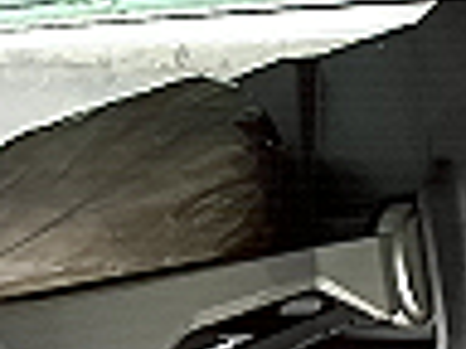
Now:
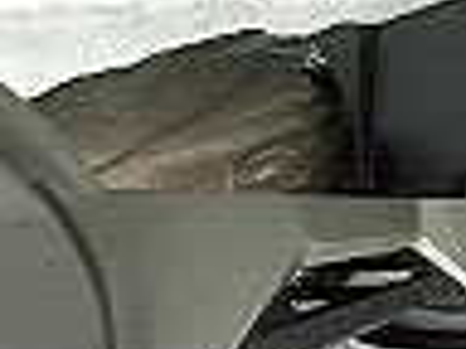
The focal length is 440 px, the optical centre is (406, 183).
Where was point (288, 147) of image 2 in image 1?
[224, 196]
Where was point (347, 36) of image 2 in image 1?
[288, 71]
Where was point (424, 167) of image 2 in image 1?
[356, 196]
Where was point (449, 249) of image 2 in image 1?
[350, 285]
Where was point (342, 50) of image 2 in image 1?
[284, 84]
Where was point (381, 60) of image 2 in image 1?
[317, 96]
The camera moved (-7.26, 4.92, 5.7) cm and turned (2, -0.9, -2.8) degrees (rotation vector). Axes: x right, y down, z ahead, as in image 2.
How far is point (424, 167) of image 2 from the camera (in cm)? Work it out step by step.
Match in image 1: (356, 196)
Lens distortion: small
With the camera's turn undone = (356, 196) rotated by (-2, 0.9, 2.8) degrees = (362, 209)
Parallax in x = 362 - 424 = -62 px
Pixels from centre = 362 - 406 = -44 px
Depth = (focal length * move right - pixels from centre * move ahead) / parallax = (440 * (-7.26) - (-44) * 5.7) / (-62) = (-3194.4 - (-250.8)) / (-62) = -2943.6 / (-62) = 47.5 cm
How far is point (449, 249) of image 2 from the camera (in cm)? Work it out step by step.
Match in image 1: (350, 285)
Lens distortion: small
With the camera's turn undone = (350, 285) rotated by (-2, 0.9, 2.8) degrees = (351, 298)
Parallax in x = 351 - 449 = -98 px
Pixels from centre = 351 - 406 = -55 px
Depth = (focal length * move right - pixels from centre * move ahead) / parallax = (440 * (-7.26) - (-55) * 5.7) / (-98) = (-3194.4 - (-313.5)) / (-98) = -2880.9 / (-98) = 29.4 cm
